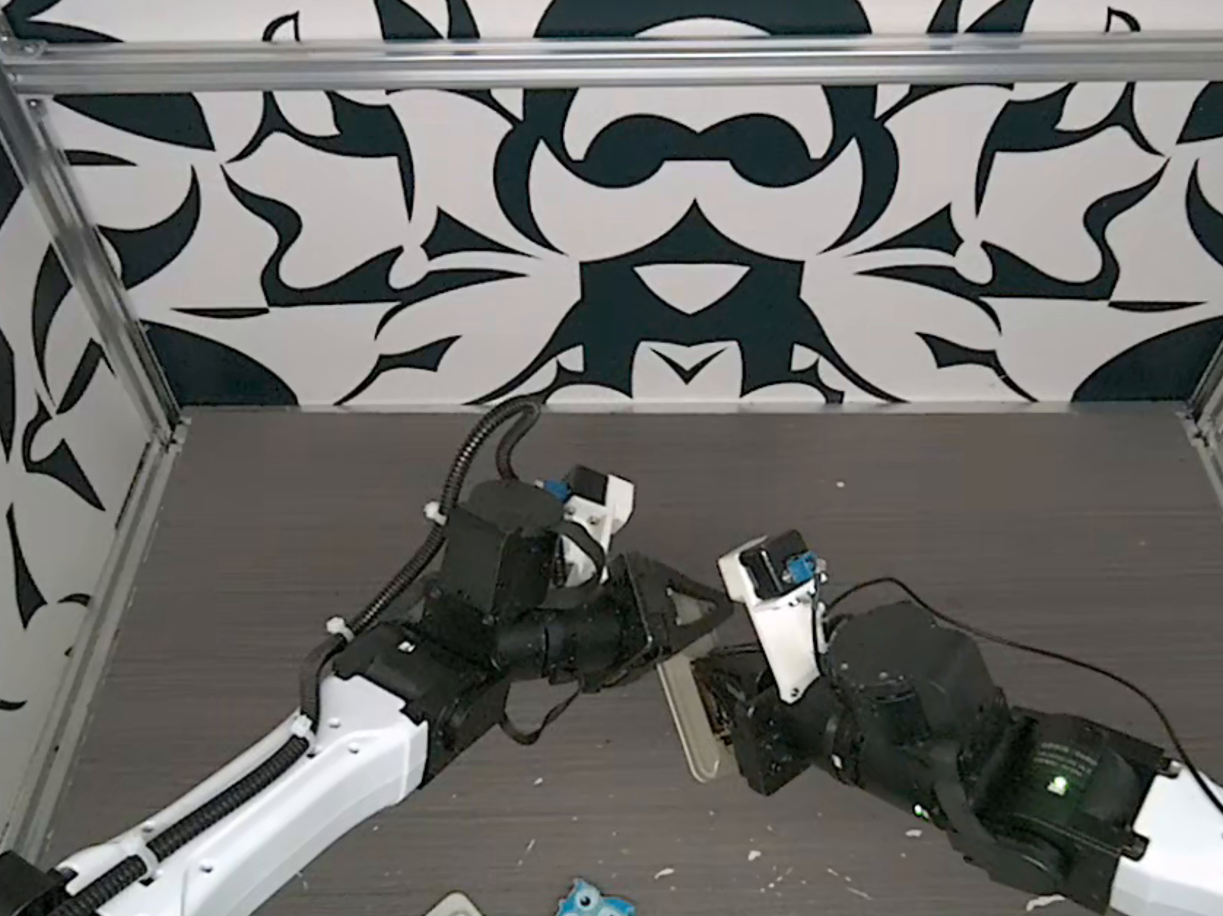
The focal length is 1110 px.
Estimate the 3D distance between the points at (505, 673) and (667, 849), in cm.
35.2
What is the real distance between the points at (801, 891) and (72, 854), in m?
0.59
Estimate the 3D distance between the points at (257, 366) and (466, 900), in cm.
65.9
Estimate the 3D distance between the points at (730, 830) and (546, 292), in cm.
57.8
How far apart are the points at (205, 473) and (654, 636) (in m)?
0.73
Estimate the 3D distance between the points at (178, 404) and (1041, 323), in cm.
97.1
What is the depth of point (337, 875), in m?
0.90
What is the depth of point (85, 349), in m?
1.13
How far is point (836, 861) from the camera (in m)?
0.91
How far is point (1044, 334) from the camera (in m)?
1.21
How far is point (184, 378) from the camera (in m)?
1.25
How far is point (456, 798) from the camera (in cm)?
94.3
